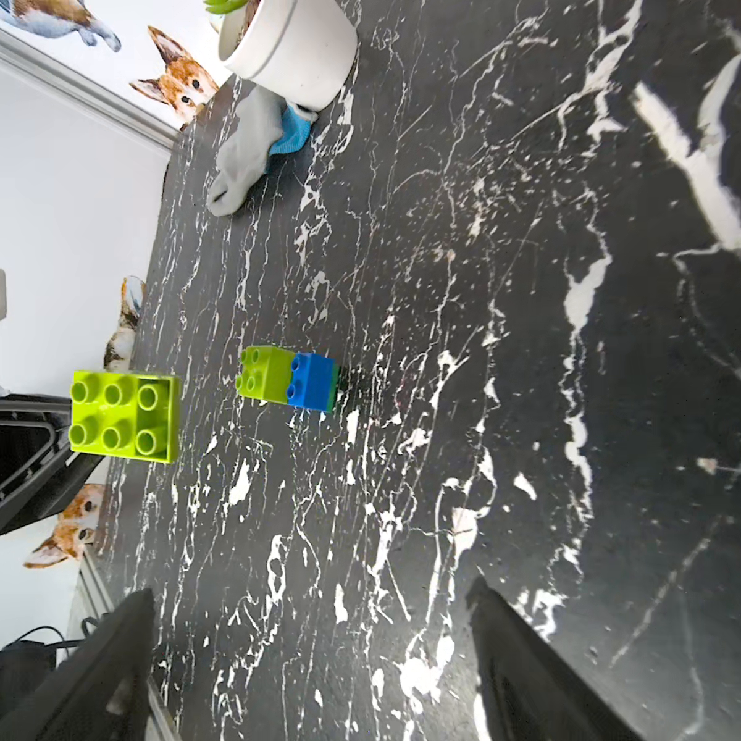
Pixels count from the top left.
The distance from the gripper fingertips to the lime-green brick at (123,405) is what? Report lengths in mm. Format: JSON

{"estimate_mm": 105}

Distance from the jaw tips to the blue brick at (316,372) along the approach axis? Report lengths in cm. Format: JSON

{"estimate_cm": 16.8}

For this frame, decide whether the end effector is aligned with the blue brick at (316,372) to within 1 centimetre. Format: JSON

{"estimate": false}

